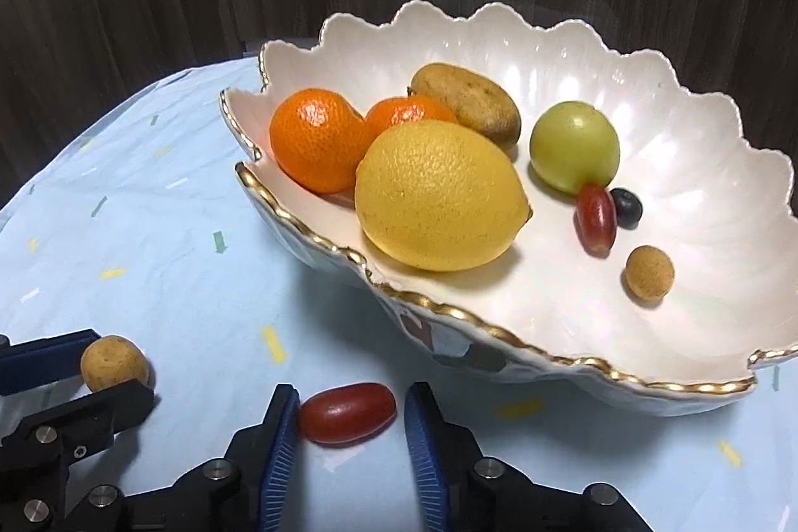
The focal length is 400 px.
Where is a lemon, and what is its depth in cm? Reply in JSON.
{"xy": [442, 201], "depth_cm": 11.7}
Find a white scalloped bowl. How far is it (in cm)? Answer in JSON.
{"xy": [545, 310], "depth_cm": 13.5}
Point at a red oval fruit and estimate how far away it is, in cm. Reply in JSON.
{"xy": [353, 411], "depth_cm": 11.3}
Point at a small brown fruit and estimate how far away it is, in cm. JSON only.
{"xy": [113, 360], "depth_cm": 12.2}
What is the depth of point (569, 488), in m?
0.100
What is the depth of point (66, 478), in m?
0.081
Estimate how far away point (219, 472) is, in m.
0.076
